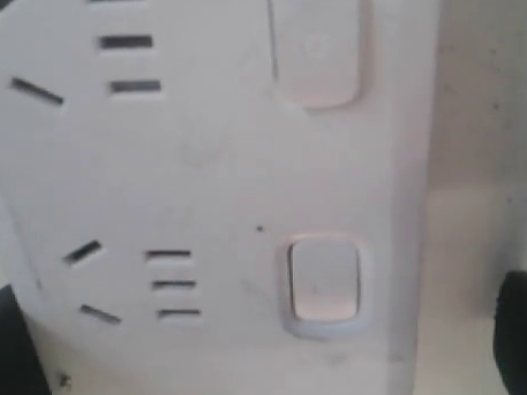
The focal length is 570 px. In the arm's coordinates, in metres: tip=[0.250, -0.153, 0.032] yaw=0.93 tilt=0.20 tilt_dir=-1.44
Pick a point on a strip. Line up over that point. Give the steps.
Strip: at (206, 174)
Going straight down, the gripper lands at: (280, 312)
Error right in the image ≈ -0.009 m
Error up in the image ≈ 0.044 m
Image right, in the arm's axes = (cos(yaw), sin(yaw)) = (cos(0.93), sin(0.93)) = (0.598, 0.802)
Image up, in the arm's axes = (-sin(yaw), cos(yaw)) = (-0.802, 0.598)
Move = error right × image right + error up × image up = -0.009 × (0.598, 0.802) + 0.044 × (-0.802, 0.598) = (-0.041, 0.019) m
Goal = tip + move = (0.250, -0.153) + (-0.041, 0.019) = (0.209, -0.134) m
Length of the move = √((-0.041)² + 0.019²) = 0.045 m
Already lined up (within 0.02 m)? 0.045 ≥ 0.02, so no
